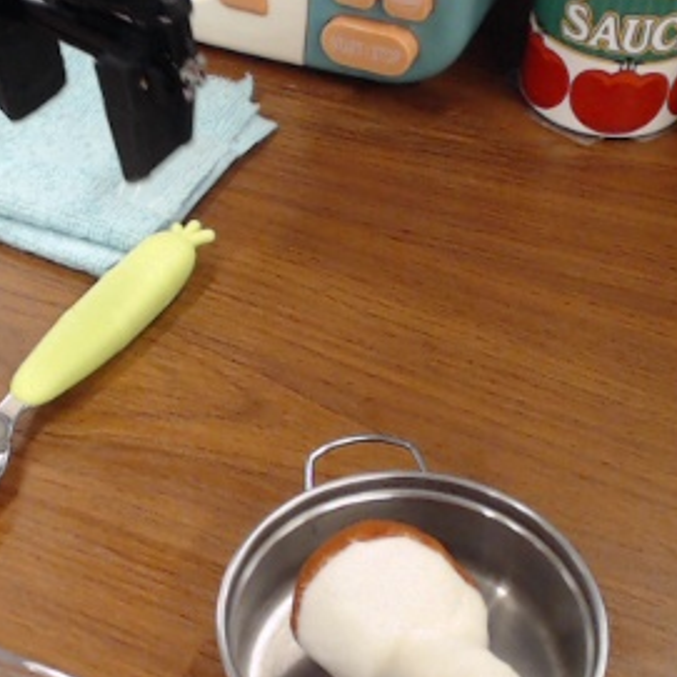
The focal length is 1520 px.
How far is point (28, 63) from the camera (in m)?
0.496
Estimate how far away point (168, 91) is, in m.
0.444
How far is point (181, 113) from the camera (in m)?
0.475
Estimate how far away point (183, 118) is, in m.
0.476
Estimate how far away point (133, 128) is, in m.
0.453
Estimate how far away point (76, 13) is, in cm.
45.6
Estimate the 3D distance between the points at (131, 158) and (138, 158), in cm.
0.4
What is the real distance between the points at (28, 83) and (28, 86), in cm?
0.1
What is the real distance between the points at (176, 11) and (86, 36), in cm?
4.3
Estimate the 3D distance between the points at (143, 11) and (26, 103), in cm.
9.2
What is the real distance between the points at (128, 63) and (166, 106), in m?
0.035
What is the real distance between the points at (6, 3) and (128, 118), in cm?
6.0
